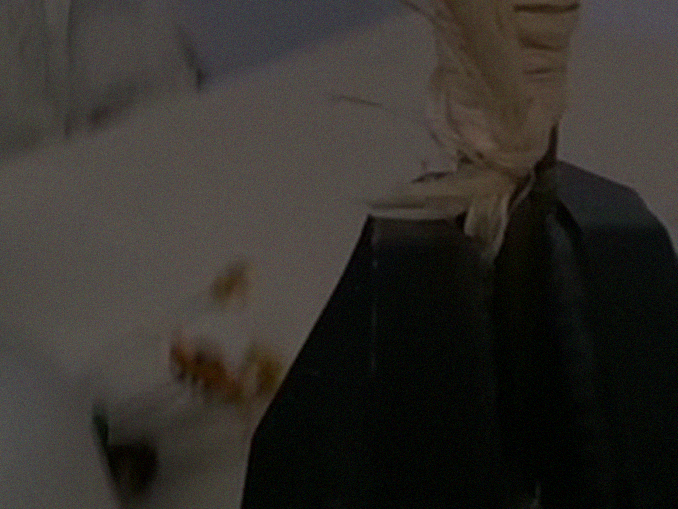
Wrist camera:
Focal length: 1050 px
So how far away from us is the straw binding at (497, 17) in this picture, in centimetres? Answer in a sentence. Along the camera's viewing axis, the straw binding at (497, 17) is 8.1 centimetres out.
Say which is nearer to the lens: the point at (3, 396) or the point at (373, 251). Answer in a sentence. Between the point at (3, 396) and the point at (373, 251), the lens is nearest to the point at (373, 251).
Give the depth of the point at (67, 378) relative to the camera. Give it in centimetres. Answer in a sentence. Looking through the camera, the point at (67, 378) is about 27.6 centimetres away.
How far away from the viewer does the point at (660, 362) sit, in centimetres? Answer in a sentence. From the lens, the point at (660, 362) is about 6.6 centimetres away.
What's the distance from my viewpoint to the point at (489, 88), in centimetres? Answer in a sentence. Looking through the camera, the point at (489, 88) is about 8.4 centimetres away.
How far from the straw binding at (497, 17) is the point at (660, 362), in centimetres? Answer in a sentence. The straight-line distance between the point at (660, 362) and the straw binding at (497, 17) is 3.1 centimetres.
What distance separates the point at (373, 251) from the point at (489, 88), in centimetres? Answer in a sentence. The distance of the point at (373, 251) from the point at (489, 88) is about 1.7 centimetres.
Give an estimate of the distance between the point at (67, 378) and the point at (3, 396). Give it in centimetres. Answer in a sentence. A string stretched from the point at (67, 378) to the point at (3, 396) would measure 2.0 centimetres.
